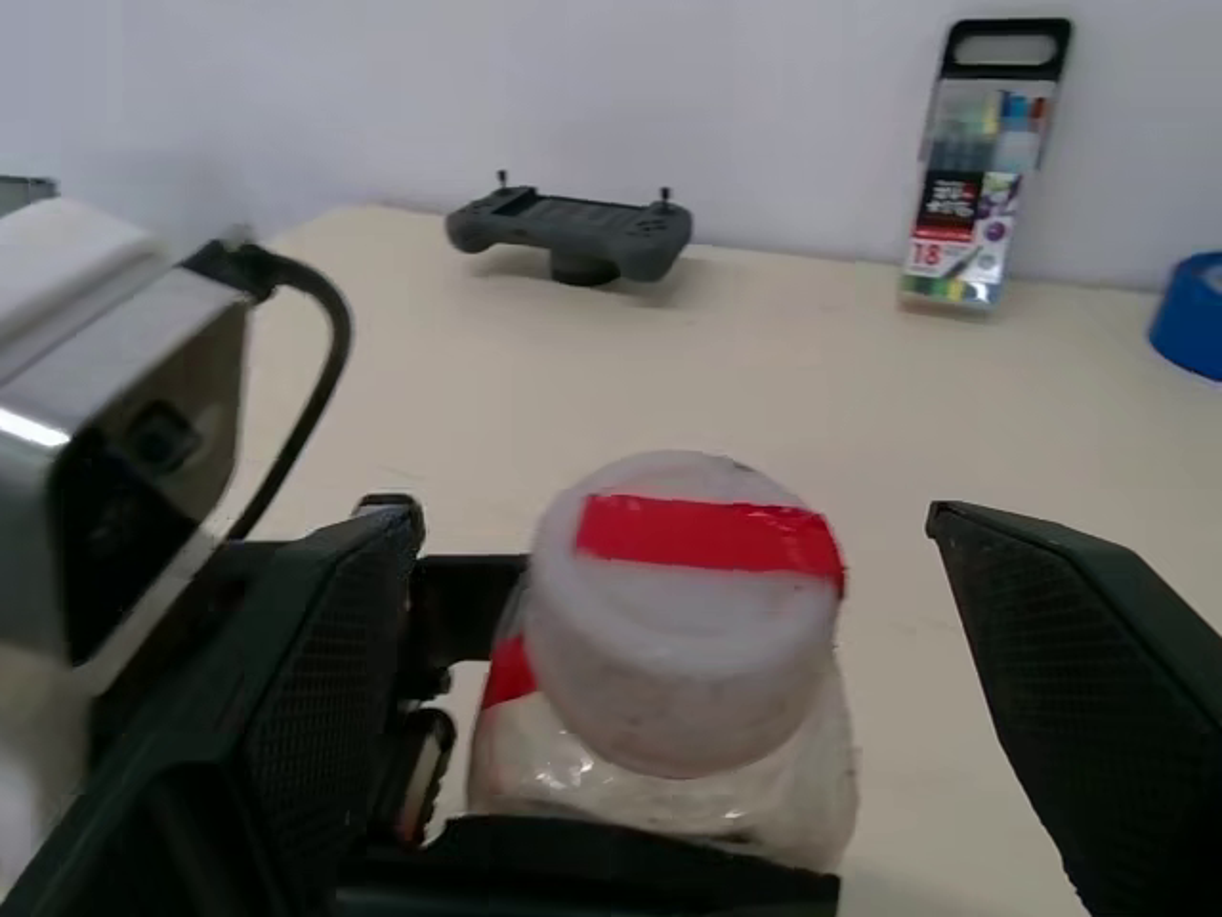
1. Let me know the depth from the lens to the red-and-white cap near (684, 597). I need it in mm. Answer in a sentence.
Looking through the camera, the red-and-white cap near (684, 597) is about 88 millimetres away.
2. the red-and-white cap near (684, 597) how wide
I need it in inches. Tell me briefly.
Edge to edge, the red-and-white cap near (684, 597) spans 1.4 inches.
